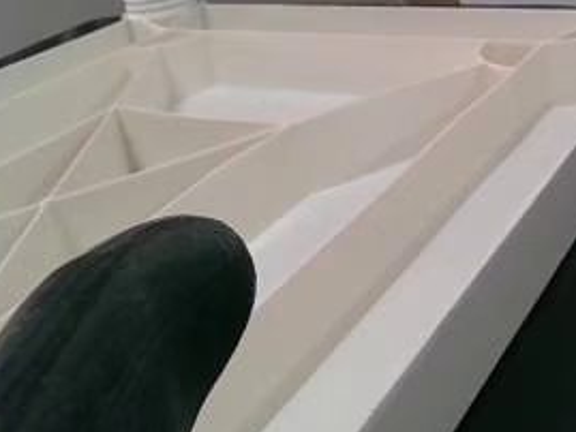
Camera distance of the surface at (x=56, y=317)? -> 7.6 cm
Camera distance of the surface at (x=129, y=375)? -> 7.5 cm
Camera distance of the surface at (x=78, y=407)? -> 7.0 cm
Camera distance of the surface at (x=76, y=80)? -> 52.6 cm
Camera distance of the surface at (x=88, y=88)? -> 52.4 cm
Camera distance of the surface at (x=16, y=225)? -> 35.4 cm
